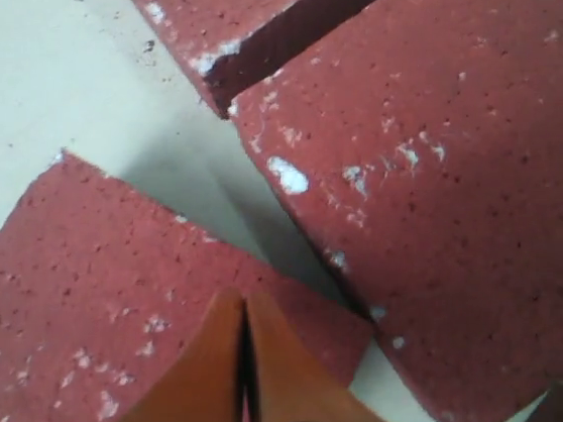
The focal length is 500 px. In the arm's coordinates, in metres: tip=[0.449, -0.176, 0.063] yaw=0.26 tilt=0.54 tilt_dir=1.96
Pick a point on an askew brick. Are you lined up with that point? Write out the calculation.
Askew brick: pixel (405, 138)
Where the gripper would land: (251, 321)
Gap right in the picture ≈ 0.047 m
Gap up in the picture ≈ 0.055 m
Picture right, in the arm's axes = (cos(yaw), sin(yaw)) = (cos(0.26), sin(0.26)) = (0.966, 0.257)
Picture up, in the arm's axes = (-sin(yaw), cos(yaw)) = (-0.257, 0.966)
Move = gap right × picture right + gap up × picture up = 0.047 × (0.966, 0.257) + 0.055 × (-0.257, 0.966) = (0.031, 0.065) m
New position = tip + move = (0.449, -0.176) + (0.031, 0.065) = (0.480, -0.111) m
Length of the move = √(0.031² + 0.065²) = 0.072 m
Lined up (within 0.02 m)? 0.072 ≥ 0.02, so no
